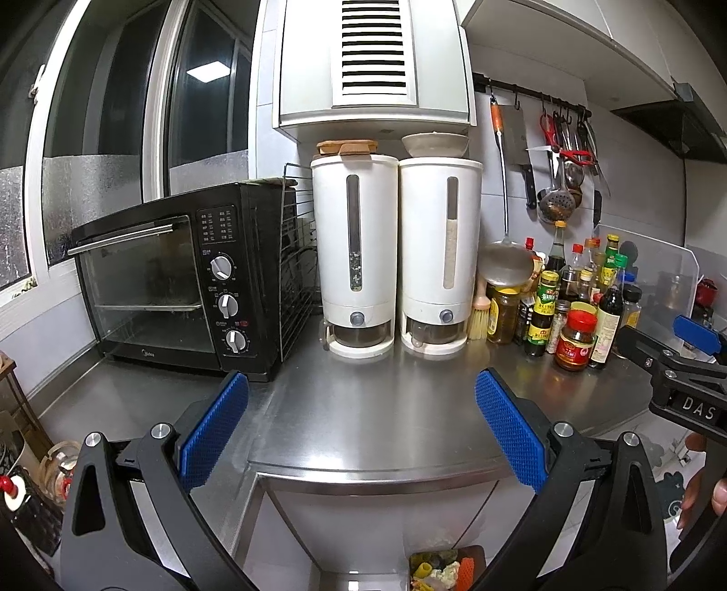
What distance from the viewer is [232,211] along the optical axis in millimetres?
377

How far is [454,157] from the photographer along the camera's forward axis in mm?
470

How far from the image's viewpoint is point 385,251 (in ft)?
1.685

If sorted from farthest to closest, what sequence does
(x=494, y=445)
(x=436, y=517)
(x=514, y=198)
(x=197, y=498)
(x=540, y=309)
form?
(x=514, y=198), (x=540, y=309), (x=436, y=517), (x=494, y=445), (x=197, y=498)

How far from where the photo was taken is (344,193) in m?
0.455

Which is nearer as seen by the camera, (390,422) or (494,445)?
(494,445)

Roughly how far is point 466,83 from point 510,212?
34.7 centimetres

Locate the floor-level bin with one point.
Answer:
(448, 571)

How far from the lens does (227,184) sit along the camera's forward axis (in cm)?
36.5

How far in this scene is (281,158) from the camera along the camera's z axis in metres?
0.716

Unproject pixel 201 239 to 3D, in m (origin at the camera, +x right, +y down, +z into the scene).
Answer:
(-0.261, -0.087, 0.390)

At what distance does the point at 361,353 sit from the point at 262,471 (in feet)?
1.054

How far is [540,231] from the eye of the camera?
2.135ft

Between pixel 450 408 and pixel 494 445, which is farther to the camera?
pixel 450 408

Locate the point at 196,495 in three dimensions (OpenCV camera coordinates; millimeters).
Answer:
(-213, 257, 238)

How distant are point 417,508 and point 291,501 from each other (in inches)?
8.26

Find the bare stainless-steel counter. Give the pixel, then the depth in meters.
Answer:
[364, 409], 0.423 meters

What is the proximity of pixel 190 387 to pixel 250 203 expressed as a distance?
1.206 ft

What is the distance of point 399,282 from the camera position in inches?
24.00
